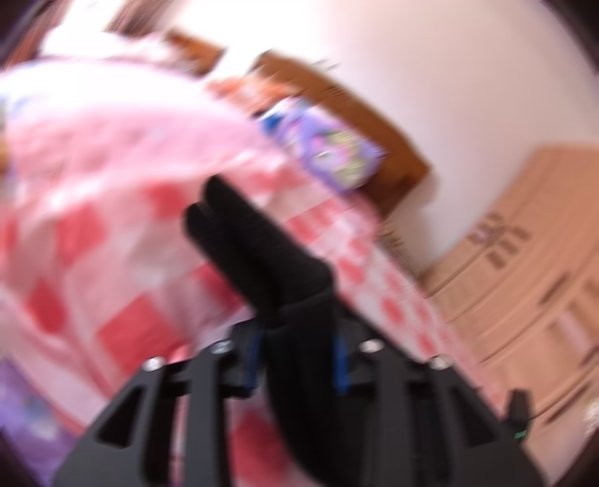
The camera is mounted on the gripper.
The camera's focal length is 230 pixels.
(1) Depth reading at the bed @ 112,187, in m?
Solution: 0.171 m
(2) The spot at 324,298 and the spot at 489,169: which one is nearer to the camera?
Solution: The spot at 324,298
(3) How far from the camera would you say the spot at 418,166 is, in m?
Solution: 1.524 m
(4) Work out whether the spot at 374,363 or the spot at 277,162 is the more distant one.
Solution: The spot at 277,162
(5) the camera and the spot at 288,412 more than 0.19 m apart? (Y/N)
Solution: N
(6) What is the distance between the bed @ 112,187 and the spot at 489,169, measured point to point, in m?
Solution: 2.189 m
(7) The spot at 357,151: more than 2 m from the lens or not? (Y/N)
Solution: N
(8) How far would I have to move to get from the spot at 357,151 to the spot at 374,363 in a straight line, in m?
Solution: 1.259 m
